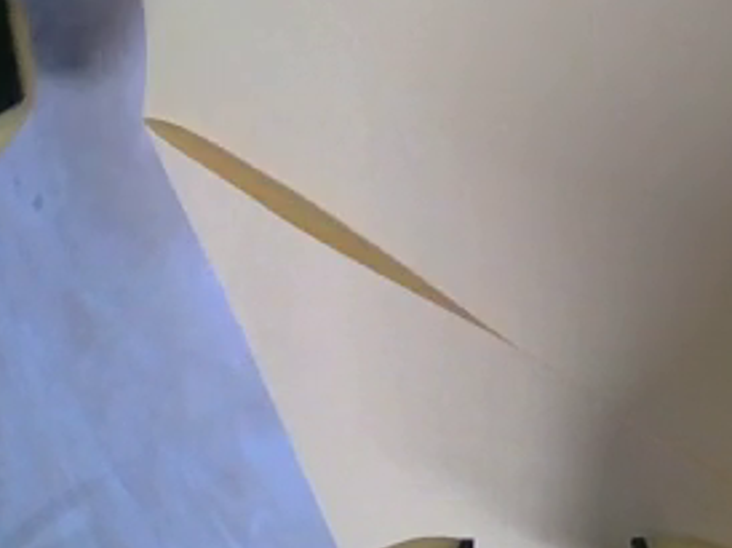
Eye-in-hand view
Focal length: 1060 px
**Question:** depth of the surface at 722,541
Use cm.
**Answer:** 8.7 cm

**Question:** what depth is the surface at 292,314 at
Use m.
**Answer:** 0.138 m

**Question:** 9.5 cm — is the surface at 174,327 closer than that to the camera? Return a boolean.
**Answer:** false

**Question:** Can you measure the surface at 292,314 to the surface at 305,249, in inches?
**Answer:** 0.4 in

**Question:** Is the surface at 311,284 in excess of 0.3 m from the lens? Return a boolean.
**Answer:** false

